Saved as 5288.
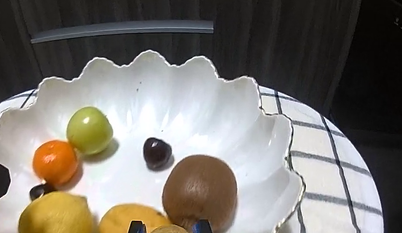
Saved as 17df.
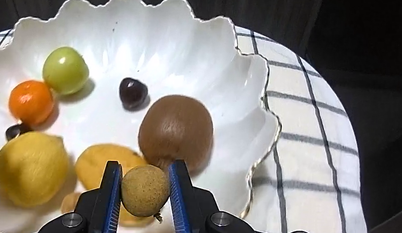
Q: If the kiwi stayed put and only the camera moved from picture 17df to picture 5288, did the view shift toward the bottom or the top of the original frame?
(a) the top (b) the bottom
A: a
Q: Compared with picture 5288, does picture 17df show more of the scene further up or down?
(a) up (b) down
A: b
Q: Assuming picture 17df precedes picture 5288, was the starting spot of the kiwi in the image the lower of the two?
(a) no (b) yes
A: a
